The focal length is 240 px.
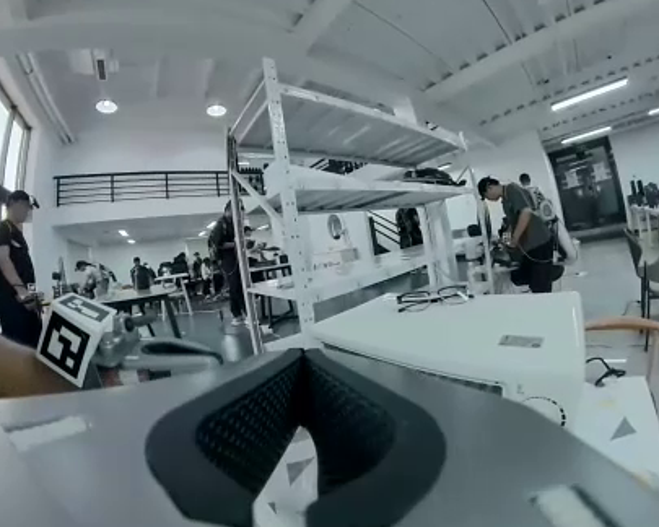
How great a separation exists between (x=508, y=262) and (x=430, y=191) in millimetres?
1579

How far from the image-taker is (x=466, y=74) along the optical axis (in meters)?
2.169

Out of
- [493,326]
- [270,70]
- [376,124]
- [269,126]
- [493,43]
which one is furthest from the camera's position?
[493,43]

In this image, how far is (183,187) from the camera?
5830 millimetres

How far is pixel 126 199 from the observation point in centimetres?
495.5

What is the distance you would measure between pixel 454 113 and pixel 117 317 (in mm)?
4441

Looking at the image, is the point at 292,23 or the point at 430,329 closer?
the point at 430,329

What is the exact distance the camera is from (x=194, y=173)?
19.272 ft

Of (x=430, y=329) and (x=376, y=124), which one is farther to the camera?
(x=376, y=124)

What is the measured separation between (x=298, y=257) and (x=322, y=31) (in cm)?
167.7

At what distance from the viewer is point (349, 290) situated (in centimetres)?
99.2

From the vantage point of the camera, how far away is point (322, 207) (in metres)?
1.459

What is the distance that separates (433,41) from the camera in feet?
5.611

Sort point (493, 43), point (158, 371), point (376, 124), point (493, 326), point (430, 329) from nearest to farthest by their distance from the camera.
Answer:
point (158, 371)
point (493, 326)
point (430, 329)
point (376, 124)
point (493, 43)

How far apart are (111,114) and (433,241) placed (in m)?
7.754

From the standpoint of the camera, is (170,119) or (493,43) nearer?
(493,43)

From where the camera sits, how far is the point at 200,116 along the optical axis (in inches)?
212.56

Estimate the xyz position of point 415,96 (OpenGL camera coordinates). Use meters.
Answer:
(1.081, 1.974, -2.480)

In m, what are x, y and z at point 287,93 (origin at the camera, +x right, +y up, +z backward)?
(-0.168, 0.695, -0.850)

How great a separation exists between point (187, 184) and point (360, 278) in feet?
21.907

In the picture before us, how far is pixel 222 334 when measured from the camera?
111.22 inches

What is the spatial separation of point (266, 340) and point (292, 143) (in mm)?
1946

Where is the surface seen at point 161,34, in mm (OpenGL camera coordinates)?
(-1118, 1506, -994)
